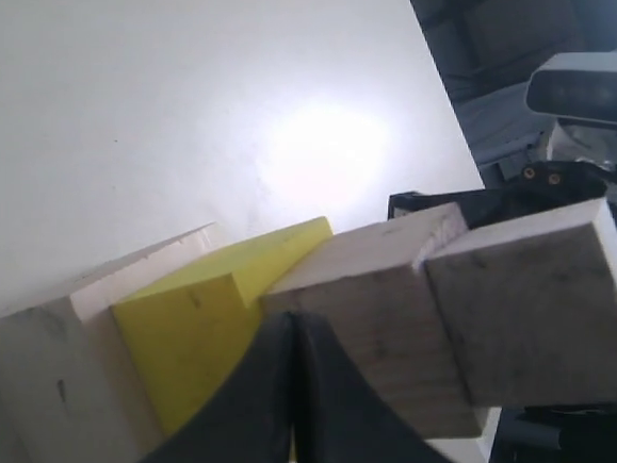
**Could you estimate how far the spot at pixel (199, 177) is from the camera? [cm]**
The camera is 35.0 centimetres from the spot at pixel (199, 177).

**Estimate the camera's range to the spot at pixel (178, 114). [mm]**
Somewhere near 347 millimetres.

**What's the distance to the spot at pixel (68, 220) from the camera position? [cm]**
Somewhere near 26.6 centimetres.

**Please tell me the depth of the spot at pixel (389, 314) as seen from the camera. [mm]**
It's about 132 millimetres away.

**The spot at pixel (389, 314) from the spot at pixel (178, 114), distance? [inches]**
I'd say 10.3 inches.

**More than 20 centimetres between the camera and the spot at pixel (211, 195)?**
yes

